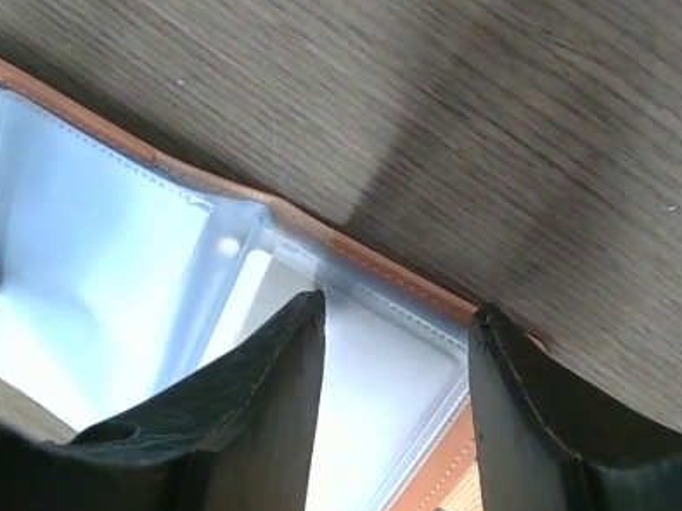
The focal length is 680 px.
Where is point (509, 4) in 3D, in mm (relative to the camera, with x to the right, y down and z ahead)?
(32, -47, 123)

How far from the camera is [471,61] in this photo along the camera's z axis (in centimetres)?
13.1

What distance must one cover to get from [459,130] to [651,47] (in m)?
0.040

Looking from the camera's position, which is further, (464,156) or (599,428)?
(464,156)

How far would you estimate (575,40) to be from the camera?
0.122 m

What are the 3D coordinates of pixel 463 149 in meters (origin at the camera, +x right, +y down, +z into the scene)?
(0.026, -0.022, 0.139)

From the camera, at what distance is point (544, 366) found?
99 millimetres

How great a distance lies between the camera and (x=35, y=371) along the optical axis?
0.205m

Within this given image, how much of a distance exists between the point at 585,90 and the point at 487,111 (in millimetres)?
20

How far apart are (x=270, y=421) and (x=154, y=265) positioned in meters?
0.087

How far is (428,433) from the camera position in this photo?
17.2cm

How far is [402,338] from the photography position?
0.162m

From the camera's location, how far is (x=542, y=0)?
0.397 ft

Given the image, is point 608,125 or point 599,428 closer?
point 599,428

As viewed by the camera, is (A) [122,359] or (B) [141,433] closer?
(B) [141,433]

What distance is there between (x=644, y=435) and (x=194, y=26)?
0.119 metres

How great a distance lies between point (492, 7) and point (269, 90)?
5.1cm

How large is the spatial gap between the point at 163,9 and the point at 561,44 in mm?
84

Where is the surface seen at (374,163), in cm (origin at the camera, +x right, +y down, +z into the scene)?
(0.8, -2.0, 14.7)

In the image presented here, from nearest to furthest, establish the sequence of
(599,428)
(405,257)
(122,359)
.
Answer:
(599,428)
(405,257)
(122,359)

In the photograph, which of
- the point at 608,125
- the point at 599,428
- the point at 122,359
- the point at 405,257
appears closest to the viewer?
the point at 599,428

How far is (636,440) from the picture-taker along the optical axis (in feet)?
0.232

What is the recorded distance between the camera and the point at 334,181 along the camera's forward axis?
0.499 feet
